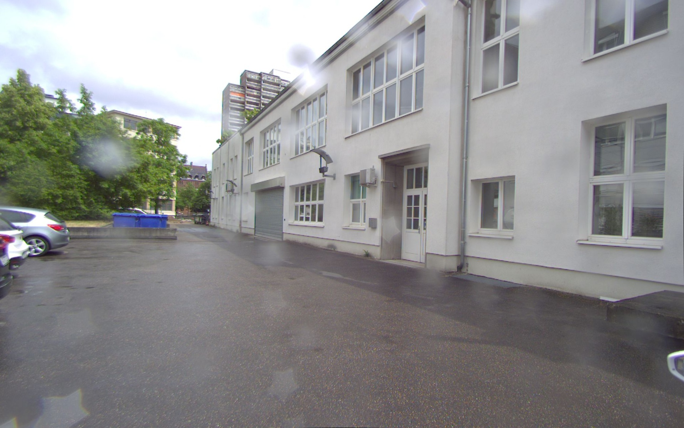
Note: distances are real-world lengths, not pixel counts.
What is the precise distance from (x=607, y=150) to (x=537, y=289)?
5.74m

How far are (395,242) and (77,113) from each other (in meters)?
24.1

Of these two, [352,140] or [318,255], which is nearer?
[318,255]

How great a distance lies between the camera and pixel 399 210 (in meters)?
12.6

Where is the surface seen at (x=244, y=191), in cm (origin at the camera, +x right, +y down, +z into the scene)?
(-868, -210, 3028)

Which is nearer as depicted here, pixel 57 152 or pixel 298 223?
pixel 298 223

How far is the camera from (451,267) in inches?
389

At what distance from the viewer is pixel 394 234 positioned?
12525mm

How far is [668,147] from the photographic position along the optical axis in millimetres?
5954

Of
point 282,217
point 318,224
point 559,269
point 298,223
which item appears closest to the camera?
point 559,269

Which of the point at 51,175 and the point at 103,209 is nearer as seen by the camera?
the point at 51,175

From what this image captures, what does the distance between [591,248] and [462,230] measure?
127 inches

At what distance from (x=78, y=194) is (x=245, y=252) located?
17333mm

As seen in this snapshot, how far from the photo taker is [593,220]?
25.2ft

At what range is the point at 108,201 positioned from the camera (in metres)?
24.8

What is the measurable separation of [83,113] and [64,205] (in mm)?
6257

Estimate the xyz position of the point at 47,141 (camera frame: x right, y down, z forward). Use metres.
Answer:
(-20.64, -4.98, 24.40)

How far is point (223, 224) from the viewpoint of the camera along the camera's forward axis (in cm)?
3563

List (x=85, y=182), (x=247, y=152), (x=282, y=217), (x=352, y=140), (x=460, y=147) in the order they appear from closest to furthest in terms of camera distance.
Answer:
(x=460, y=147) → (x=352, y=140) → (x=282, y=217) → (x=85, y=182) → (x=247, y=152)

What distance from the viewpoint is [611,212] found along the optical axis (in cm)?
846

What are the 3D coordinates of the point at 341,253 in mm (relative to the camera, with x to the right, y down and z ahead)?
(-122, 1338, 13454)

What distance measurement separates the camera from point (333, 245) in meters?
15.3

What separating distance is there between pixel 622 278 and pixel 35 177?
2830cm
